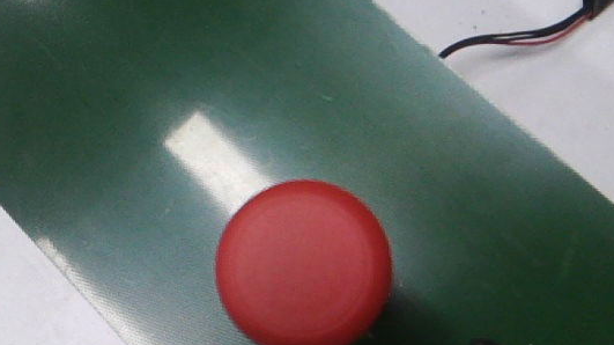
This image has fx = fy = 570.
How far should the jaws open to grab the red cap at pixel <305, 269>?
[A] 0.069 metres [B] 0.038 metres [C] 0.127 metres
B
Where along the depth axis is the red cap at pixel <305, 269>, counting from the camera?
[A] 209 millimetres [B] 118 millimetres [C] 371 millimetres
B
